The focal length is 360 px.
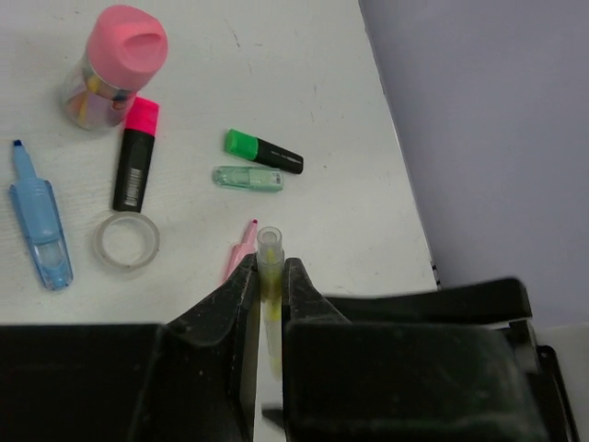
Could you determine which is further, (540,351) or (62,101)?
(62,101)

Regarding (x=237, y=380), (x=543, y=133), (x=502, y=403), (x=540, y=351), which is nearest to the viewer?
(x=502, y=403)

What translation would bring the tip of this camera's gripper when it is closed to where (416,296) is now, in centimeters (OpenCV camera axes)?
(7.7, 2.3, 5.0)

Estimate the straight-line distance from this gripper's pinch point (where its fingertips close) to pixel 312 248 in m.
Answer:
0.310

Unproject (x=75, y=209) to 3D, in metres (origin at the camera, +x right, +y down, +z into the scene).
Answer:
(-0.174, -0.012, 0.294)

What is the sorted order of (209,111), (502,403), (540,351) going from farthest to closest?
(209,111) > (540,351) > (502,403)

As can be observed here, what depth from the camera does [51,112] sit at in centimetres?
29.1

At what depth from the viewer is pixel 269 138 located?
0.434 metres

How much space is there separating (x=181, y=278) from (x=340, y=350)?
332 mm

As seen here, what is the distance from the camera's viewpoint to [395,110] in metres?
0.652

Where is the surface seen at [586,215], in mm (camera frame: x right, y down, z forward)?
(422, -12, 504)

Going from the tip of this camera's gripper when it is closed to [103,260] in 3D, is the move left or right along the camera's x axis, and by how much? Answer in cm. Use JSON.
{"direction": "left", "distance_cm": 14.7}

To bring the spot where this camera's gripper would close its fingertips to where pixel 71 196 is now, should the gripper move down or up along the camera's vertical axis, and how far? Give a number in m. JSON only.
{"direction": "up", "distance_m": 0.040}

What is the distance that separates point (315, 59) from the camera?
19.82 inches

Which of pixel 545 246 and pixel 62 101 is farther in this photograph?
pixel 545 246

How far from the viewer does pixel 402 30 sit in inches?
23.82

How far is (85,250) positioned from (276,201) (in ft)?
0.687

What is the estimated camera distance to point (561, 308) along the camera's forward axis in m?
0.560

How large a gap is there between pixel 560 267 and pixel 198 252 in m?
0.539

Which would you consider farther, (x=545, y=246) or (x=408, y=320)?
(x=545, y=246)

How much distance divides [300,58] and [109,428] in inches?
20.22

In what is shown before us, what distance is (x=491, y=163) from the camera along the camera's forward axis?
1.867 feet

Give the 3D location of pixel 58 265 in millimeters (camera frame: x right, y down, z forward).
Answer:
(-175, 31, 273)

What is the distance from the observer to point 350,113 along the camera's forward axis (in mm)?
538

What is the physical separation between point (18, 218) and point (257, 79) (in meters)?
0.288

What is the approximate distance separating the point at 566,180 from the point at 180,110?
0.527 meters

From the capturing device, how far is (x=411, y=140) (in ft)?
2.131
